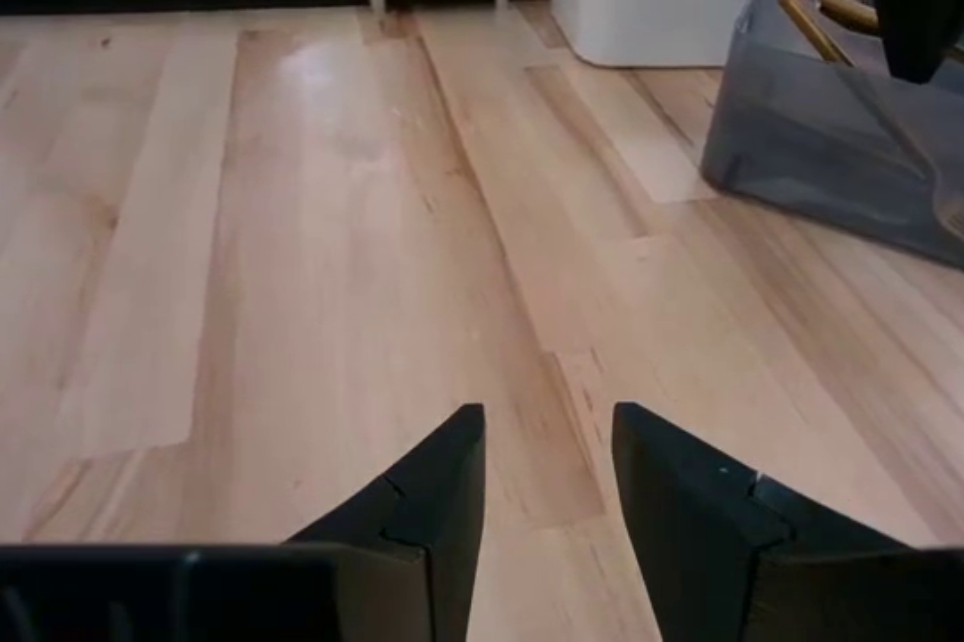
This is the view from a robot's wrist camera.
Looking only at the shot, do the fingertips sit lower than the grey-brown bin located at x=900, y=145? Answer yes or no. yes
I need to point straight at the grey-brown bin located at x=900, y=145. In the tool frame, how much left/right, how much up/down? right: 18.0 centimetres and up: 4.0 centimetres
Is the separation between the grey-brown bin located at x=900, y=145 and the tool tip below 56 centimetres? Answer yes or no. yes
